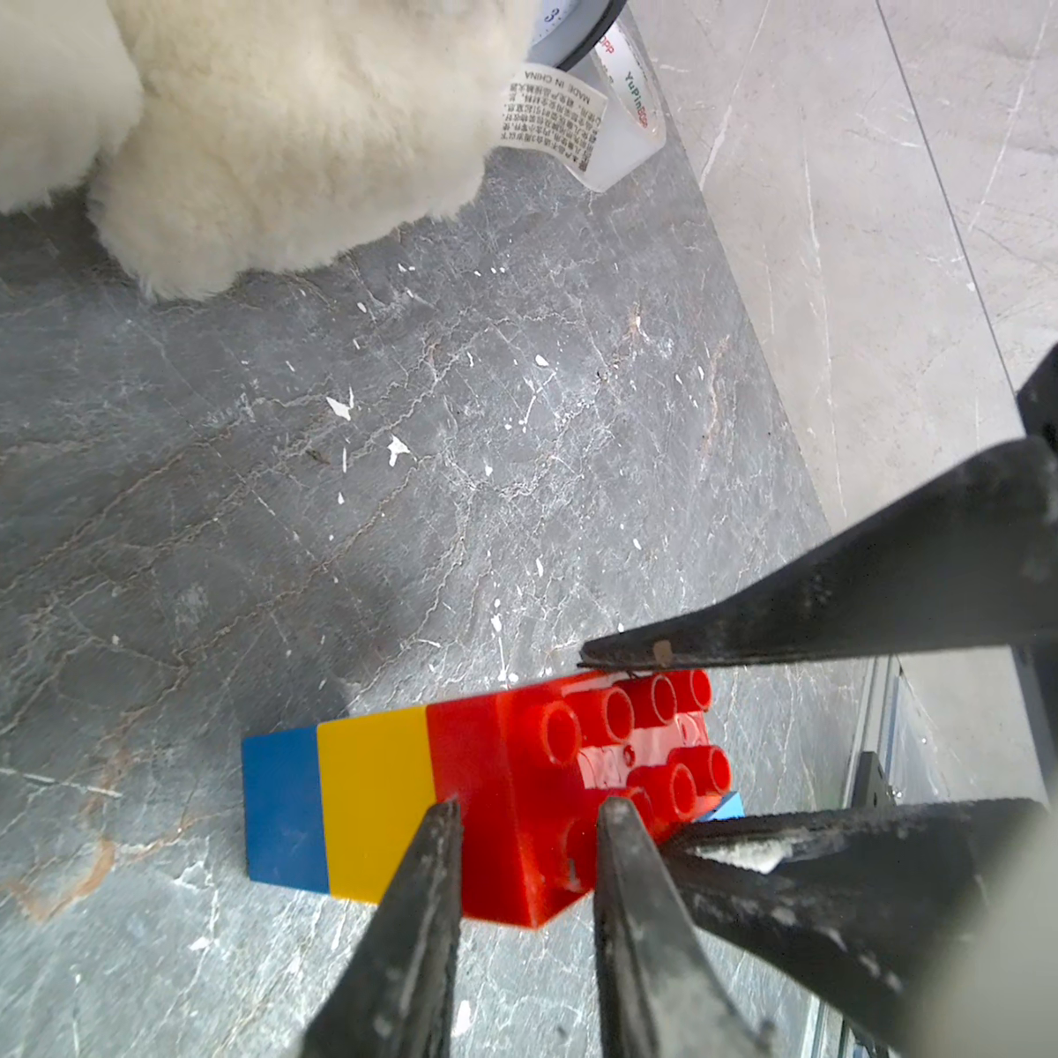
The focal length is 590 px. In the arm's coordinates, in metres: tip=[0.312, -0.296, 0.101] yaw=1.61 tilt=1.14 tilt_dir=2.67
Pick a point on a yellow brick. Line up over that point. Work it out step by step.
Yellow brick: at (372, 751)
Going straight down, the gripper lands at: (527, 840)
Offset right in the picture: about -0.008 m
Offset up in the picture: about 0.014 m
Picture right, in the arm's axes = (cos(yaw), sin(yaw)) = (cos(1.61), sin(1.61)) = (-0.039, 0.999)
Picture up, in the arm's axes = (-sin(yaw), cos(yaw)) = (-0.999, -0.039)
Move = offset right * picture right + offset up * picture up = -0.008 * (-0.039, 0.999) + 0.014 * (-0.999, -0.039) = (-0.014, -0.009) m
Target = tip + move = (0.312, -0.296) + (-0.014, -0.009) = (0.298, -0.305) m
Distance to move = sqrt((-0.014)^2 + (-0.009)^2) = 0.017 m
Already lined up (within 0.02 m)? 0.017 < 0.02, so yes
